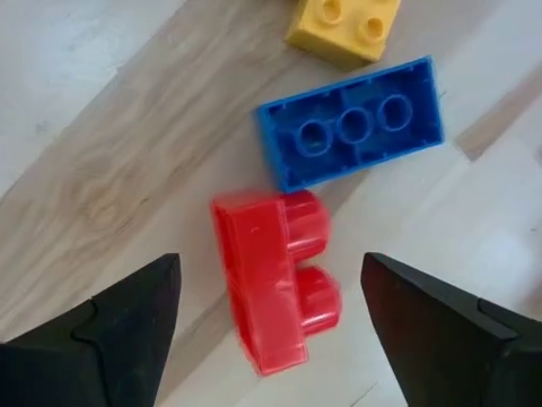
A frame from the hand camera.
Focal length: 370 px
(1) how about the red brick located at (278,277), is it farther than 18 centimetres from the camera
(yes/no)
Solution: no
(2) The red brick located at (278,277) to the blue brick located at (355,119), how far?
Solution: 6.4 centimetres
(3) From this vantage point, how far off is the yellow brick located at (343,26)?
Solution: 12.8 centimetres
(4) If I drew a straight line from the surface at (343,139) to the yellow brick located at (343,26), how long would it be?
Solution: 3.8 centimetres
